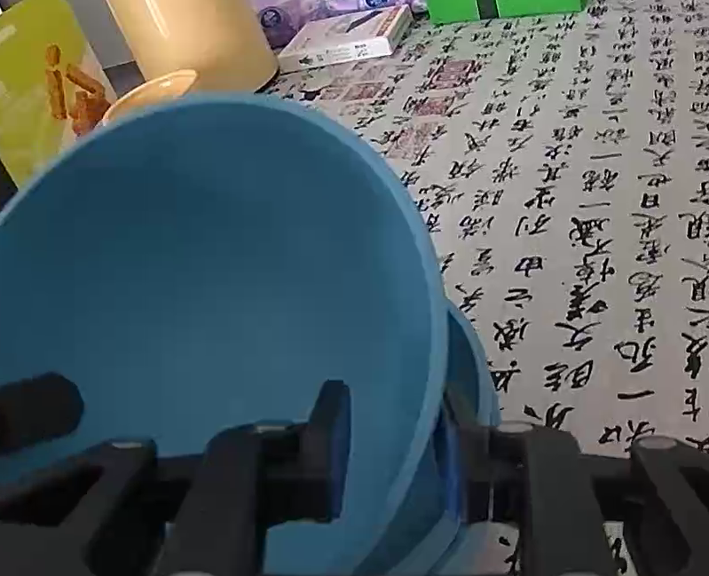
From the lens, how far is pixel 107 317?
0.191 meters

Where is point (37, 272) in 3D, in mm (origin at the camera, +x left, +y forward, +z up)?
(93, 178, 3)

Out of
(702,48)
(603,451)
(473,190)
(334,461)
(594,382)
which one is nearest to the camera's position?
(334,461)

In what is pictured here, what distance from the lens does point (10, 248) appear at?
6.76 inches

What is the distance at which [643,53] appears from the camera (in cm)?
48.8

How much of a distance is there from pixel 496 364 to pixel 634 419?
73 mm

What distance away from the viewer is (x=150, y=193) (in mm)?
180

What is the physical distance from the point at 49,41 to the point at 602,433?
65.4cm

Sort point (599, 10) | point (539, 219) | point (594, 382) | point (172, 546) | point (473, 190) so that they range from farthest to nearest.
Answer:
point (599, 10), point (473, 190), point (539, 219), point (594, 382), point (172, 546)

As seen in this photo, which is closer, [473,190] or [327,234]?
[327,234]

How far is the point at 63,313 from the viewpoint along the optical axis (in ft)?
0.605

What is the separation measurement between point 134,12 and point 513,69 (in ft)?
1.250

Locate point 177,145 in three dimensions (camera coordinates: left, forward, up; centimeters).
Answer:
(4.8, 17.1, 3.8)

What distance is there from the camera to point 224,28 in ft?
2.047

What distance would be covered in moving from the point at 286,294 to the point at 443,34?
0.541 m

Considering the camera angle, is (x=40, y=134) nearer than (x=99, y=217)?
No

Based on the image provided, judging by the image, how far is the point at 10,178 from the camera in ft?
1.760

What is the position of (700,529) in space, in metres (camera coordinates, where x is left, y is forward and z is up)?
(-0.038, 0.063, -0.028)

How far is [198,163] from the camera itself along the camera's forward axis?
0.175m

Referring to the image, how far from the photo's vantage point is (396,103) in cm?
55.0

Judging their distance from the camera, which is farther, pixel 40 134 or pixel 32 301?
pixel 40 134

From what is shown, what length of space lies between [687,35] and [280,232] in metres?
0.484

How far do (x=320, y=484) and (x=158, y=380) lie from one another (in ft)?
0.385
